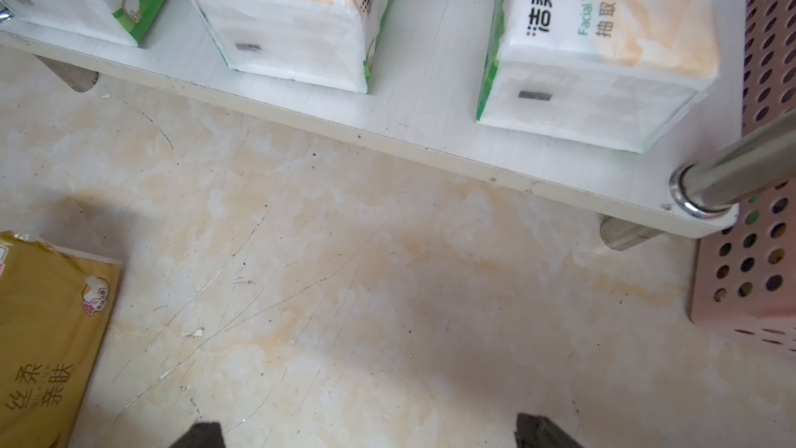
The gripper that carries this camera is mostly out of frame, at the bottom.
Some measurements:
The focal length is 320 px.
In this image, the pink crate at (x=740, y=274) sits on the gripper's right.
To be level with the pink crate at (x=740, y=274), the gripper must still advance 11 cm.
